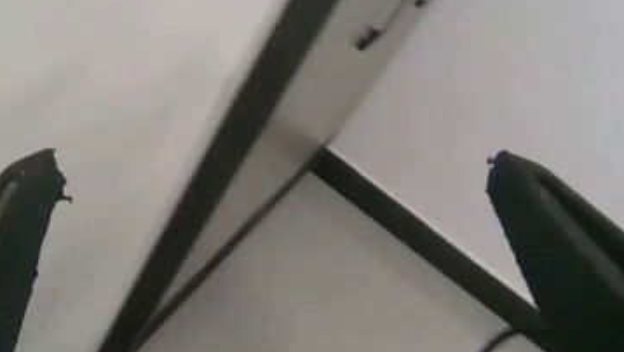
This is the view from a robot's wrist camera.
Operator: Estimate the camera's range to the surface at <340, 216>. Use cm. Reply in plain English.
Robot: Maybe 139 centimetres.
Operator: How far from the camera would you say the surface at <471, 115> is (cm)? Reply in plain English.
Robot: It's about 129 centimetres away.
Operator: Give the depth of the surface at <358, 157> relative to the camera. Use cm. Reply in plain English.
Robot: Depth: 143 centimetres.
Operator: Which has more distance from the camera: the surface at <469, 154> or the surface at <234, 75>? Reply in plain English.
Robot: the surface at <469, 154>
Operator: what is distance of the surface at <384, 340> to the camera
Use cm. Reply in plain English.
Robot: Estimated at 120 centimetres.
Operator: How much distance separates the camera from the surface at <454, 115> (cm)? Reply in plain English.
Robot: 131 centimetres, roughly.
